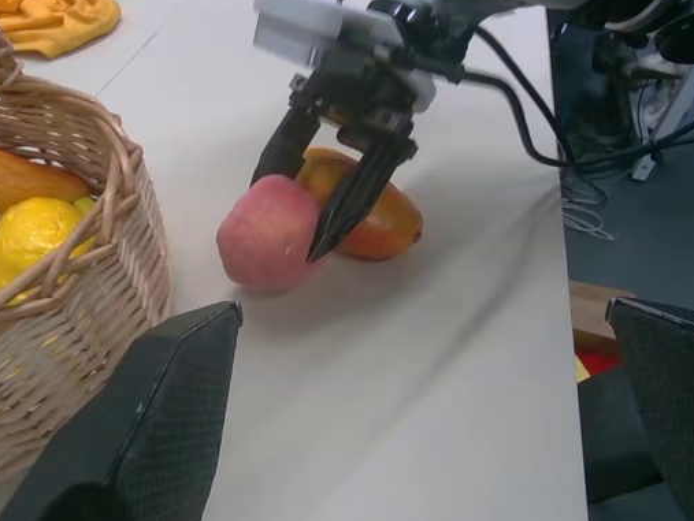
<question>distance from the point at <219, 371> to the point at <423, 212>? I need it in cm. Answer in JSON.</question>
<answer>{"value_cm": 29.6}</answer>
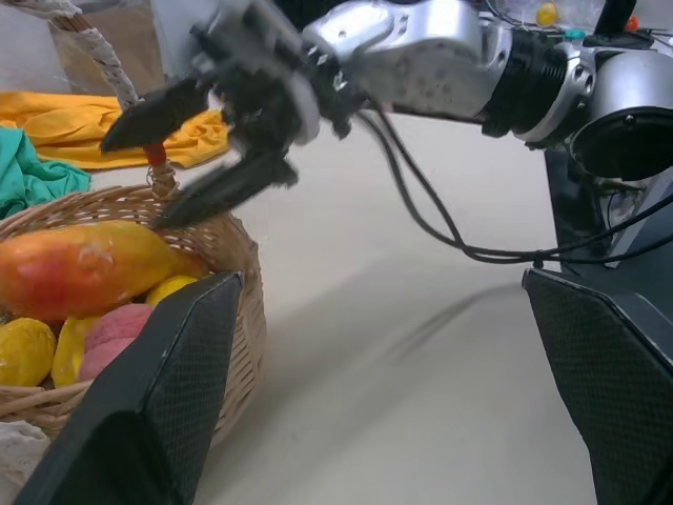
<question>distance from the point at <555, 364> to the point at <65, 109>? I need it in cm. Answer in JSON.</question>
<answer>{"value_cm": 64.7}</answer>
